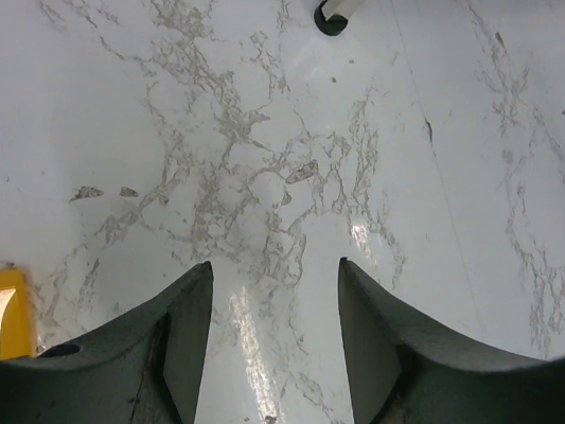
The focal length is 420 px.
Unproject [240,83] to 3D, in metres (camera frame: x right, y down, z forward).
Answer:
(-0.026, -0.079, 0.255)

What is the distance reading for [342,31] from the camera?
11.61 inches

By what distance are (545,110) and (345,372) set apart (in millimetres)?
302

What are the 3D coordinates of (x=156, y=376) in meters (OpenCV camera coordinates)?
(-0.024, 0.032, 0.079)

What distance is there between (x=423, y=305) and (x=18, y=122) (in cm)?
26.6

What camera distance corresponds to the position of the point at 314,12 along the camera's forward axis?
0.939 feet

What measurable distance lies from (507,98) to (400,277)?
196 millimetres

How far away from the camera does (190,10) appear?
0.818 feet

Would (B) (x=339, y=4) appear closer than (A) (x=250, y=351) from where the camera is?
No

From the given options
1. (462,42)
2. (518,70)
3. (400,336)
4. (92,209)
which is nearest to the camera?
(400,336)

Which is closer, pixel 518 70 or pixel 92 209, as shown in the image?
pixel 92 209

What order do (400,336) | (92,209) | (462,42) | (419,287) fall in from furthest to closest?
1. (462,42)
2. (419,287)
3. (92,209)
4. (400,336)

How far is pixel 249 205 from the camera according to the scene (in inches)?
9.68

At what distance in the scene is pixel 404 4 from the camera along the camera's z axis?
1.063 ft

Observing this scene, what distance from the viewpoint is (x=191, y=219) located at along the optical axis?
230 millimetres

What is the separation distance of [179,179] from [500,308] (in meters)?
0.258

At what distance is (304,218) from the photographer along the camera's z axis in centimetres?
25.9

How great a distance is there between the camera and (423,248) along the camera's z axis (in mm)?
294

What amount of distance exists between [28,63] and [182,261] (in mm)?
128

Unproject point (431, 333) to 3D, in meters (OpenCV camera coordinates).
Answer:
(0.030, 0.025, 0.084)

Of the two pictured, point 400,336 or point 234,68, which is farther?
point 234,68

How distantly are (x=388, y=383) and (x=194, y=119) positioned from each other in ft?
0.641

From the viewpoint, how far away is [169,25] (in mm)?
242
